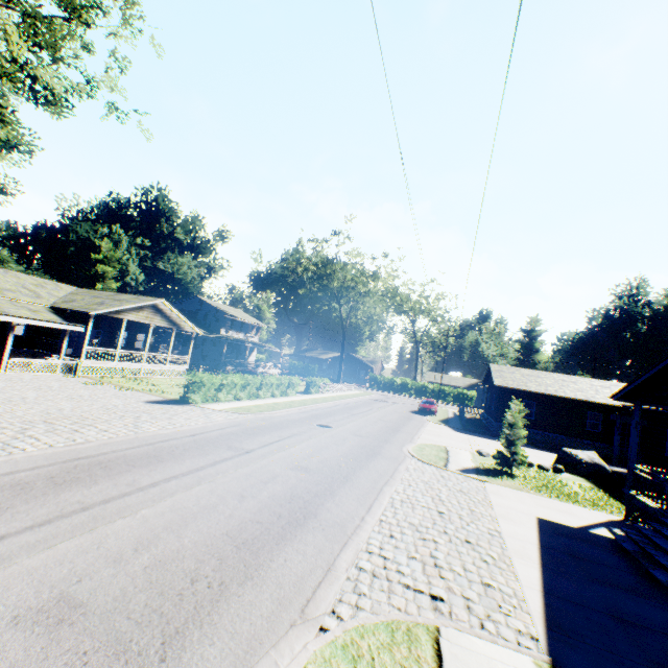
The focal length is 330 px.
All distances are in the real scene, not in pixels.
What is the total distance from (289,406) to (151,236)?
159 feet

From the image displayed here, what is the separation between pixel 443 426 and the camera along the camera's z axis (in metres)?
29.5

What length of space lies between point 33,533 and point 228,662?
4.47 metres

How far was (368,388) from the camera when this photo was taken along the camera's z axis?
64438mm

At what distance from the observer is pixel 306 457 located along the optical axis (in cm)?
1341

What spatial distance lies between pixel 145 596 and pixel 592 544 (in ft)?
38.4

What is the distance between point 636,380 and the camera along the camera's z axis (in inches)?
480

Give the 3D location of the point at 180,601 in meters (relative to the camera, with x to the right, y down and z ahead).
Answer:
(-2.32, 4.04, 5.04)

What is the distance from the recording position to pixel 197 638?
4.48 m

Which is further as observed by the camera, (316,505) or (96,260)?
(96,260)

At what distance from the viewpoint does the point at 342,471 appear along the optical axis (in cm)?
1248

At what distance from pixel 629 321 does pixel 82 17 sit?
303 ft

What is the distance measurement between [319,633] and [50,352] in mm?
29326

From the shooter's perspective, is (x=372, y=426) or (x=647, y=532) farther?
(x=372, y=426)

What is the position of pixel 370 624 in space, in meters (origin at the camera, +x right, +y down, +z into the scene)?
(0.55, 4.46, 5.12)

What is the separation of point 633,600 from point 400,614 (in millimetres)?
5799

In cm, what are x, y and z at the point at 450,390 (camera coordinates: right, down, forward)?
(2188, 1069, 6278)

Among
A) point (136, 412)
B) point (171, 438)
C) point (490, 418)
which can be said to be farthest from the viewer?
point (490, 418)

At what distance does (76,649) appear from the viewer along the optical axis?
160 inches

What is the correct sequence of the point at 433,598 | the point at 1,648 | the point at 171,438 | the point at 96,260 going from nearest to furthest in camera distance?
the point at 1,648, the point at 433,598, the point at 171,438, the point at 96,260

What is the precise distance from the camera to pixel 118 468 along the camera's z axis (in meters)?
9.35

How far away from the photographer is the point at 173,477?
9.38 meters

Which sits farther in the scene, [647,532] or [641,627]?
[647,532]
